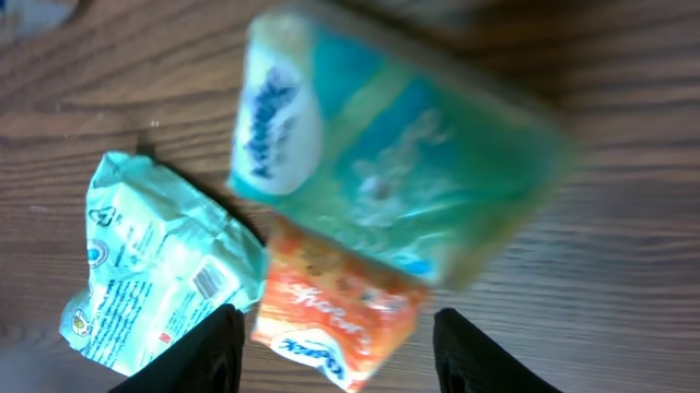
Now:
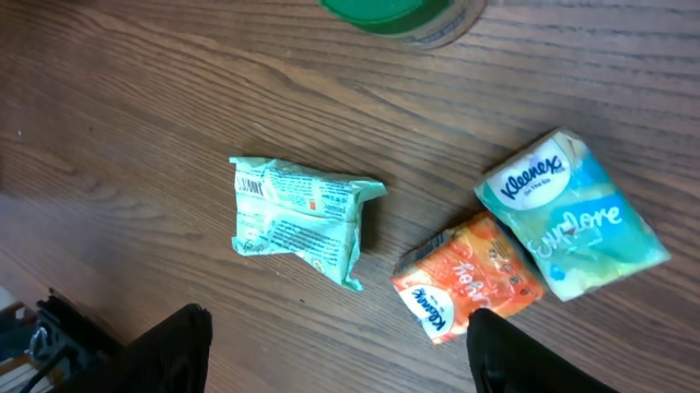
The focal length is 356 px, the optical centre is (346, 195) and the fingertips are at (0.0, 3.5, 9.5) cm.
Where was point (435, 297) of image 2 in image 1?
[312, 339]
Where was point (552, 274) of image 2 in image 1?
[411, 267]
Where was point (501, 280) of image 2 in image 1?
[354, 301]
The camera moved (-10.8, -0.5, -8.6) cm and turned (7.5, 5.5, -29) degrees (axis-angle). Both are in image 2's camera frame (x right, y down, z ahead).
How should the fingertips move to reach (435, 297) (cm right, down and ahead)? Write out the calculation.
Match in image 1: (312, 339)
Lens distortion: small
Corrected for the turn = (312, 339) rotated by (-7.5, -5.5, 29) degrees = (192, 351)
Shift in x = 192 − 435 = -243 px
Pixels from centre = 192 − 346 = -154 px
Depth = (focal length × move right − pixels from centre × move ahead) ÷ shift = (356 × (-10.8) − (-154) × (-8.6)) ÷ (-243) = (-3844.8 − 1324.4) ÷ (-243) = -5169.2 ÷ (-243) = 21.3 cm
Right of the camera = (x − centre x) × depth ÷ focal length = (435 − 346) × 21.3 ÷ 356 = 5.3 cm
Down from the camera = (y − centre y) × depth ÷ focal length = (297 − 195) × 21.3 ÷ 356 = 6.1 cm
Offset = (right, down, depth) − fingertips = (5.3, 6.1, 21.3) − (0.0, 3.5, 9.5) = (5.3, 2.6, 11.8) cm
Is that point where the fingertips would close? no
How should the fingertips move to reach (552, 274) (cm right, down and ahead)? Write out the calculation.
Match in image 1: (411, 267)
Lens distortion: small
Corrected for the turn = (411, 267) rotated by (-7.5, -5.5, 29) degrees = (323, 329)
Shift in x = 323 − 552 = -229 px
Pixels from centre = 323 − 346 = -23 px
Depth = (focal length × move right − pixels from centre × move ahead) ÷ shift = (356 × (-10.8) − (-23) × (-8.6)) ÷ (-229) = (-3844.8 − 197.8) ÷ (-229) = -4042.6 ÷ (-229) = 17.7 cm
Right of the camera ≈ 10.4 cm
Down from the camera ≈ 4.0 cm
Offset = (right, down, depth) − fingertips = (10.4, 4.0, 17.7) − (0.0, 3.5, 9.5) = (10.4, 0.5, 8.2) cm
Is that point where the fingertips would close? no
